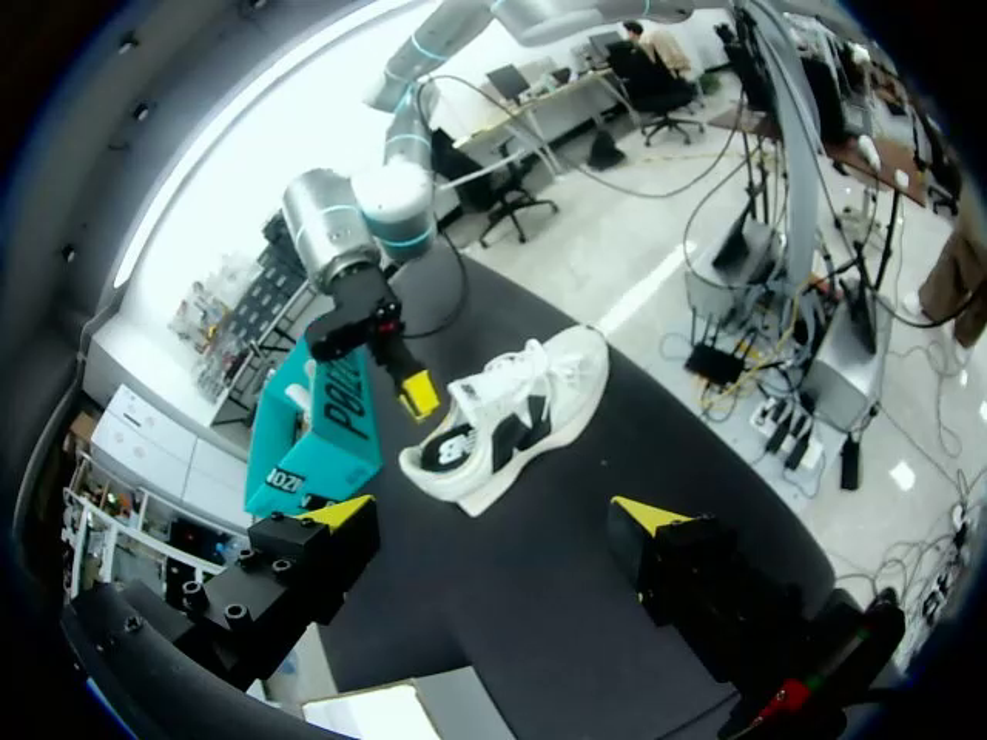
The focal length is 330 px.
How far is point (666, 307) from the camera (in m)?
1.29
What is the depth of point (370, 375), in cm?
73.6
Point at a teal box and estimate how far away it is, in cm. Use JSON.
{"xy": [330, 463], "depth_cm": 48.5}
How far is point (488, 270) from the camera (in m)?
0.71
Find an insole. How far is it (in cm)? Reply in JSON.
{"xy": [451, 447], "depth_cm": 37.7}
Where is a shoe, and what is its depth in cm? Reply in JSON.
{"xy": [532, 400], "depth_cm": 36.6}
